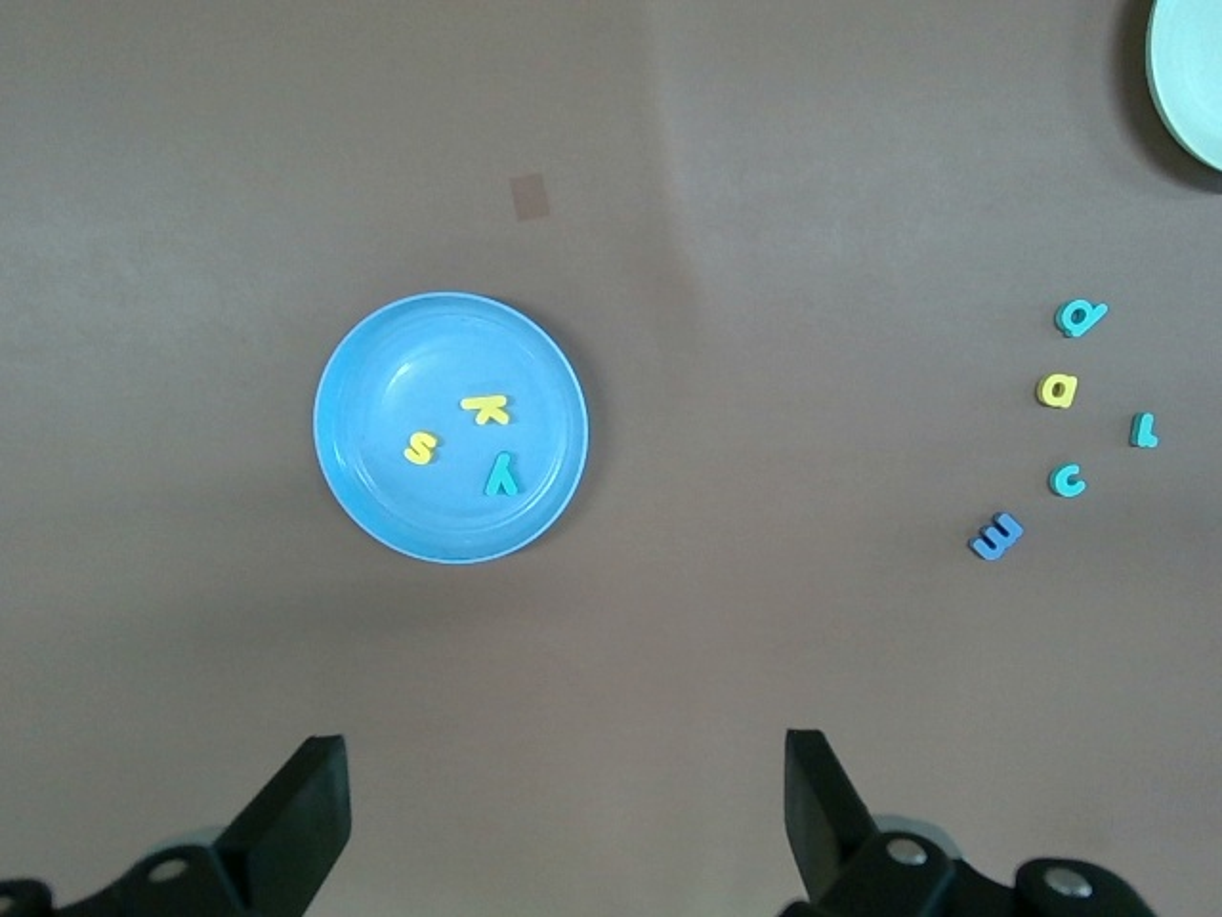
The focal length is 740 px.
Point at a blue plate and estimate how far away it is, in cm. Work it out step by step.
Location: (451, 478)
Edges: (316, 427), (587, 427)
Apparent span = 587 - 316 = 271 px
True span: about 19.7 cm
Depth = focal length * true span / apparent span = 740 * 19.7 / 271 = 53.8 cm
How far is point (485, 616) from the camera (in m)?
0.59
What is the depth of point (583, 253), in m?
0.54
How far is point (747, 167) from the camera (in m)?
0.53
